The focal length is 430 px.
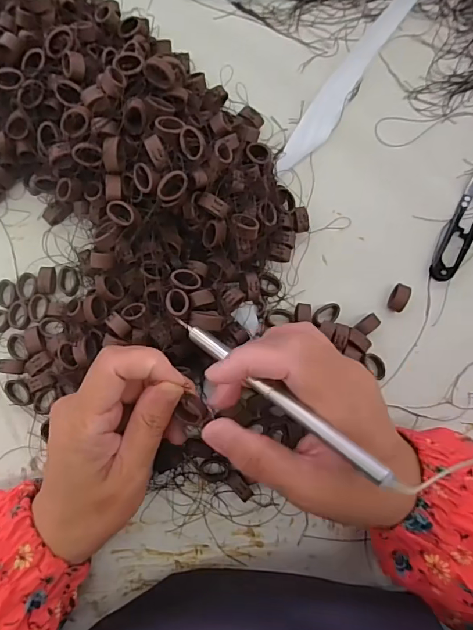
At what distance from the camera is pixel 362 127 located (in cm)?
35.4

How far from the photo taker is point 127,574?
0.287 metres

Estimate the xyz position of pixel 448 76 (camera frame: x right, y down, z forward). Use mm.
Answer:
(166, -189, 365)

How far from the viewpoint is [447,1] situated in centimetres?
37.6

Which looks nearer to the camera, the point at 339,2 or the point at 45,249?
the point at 45,249

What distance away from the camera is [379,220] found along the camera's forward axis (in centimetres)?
34.8

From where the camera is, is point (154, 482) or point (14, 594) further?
point (154, 482)

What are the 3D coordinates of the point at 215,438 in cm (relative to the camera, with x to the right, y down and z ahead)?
(-1.2, 6.3, 21.6)

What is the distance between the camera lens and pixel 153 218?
0.944ft

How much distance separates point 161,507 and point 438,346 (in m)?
0.237

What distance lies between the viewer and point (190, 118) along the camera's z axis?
0.300 meters

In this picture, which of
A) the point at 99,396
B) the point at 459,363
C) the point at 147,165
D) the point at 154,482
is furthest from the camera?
the point at 459,363

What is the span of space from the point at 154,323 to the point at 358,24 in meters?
0.302

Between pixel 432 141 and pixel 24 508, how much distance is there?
1.272 feet

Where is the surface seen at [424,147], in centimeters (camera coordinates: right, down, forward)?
(14.5, -13.1, 35.6)

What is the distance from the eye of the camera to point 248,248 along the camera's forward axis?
0.299 m

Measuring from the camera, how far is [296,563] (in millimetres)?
301

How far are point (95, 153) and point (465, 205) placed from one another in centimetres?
27.6

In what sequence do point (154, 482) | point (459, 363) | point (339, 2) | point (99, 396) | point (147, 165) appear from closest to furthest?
point (99, 396), point (147, 165), point (154, 482), point (459, 363), point (339, 2)

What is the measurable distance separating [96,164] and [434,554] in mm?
303

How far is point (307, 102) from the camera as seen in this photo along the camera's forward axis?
0.351 meters

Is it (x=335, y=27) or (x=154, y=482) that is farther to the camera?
(x=335, y=27)

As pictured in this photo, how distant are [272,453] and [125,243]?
163 millimetres
